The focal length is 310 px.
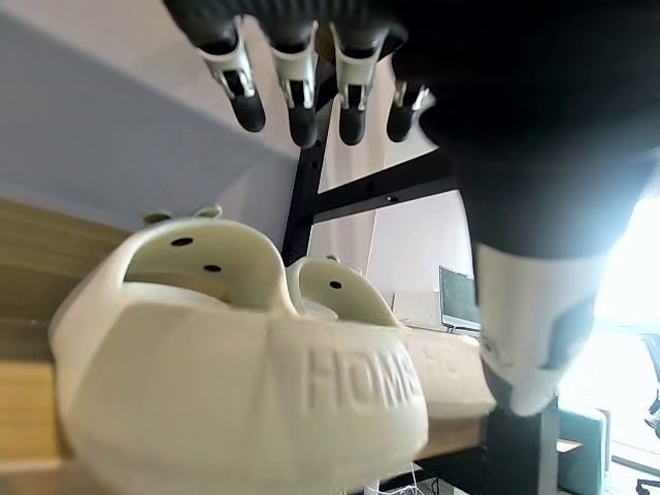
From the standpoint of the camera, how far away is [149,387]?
0.206 ft

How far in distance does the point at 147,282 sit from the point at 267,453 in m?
0.15

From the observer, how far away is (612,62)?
4.2 cm

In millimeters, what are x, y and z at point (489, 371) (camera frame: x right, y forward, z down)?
(44, 89, 37)

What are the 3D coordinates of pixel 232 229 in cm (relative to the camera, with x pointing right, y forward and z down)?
(-5.9, 17.3, -0.9)

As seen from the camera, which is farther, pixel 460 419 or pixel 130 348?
pixel 460 419

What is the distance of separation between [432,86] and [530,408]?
0.09 m

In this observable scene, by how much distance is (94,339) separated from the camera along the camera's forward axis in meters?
0.07

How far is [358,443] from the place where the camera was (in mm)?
69

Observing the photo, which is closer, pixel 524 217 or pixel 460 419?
pixel 524 217

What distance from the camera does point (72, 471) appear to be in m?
0.06

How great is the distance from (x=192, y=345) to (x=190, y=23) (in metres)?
0.09

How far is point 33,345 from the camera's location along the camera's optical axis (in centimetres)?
14.3

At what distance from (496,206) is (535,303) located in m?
0.03

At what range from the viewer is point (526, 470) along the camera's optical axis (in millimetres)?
130

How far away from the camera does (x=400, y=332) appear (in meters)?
0.10

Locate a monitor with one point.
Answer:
[456,300]
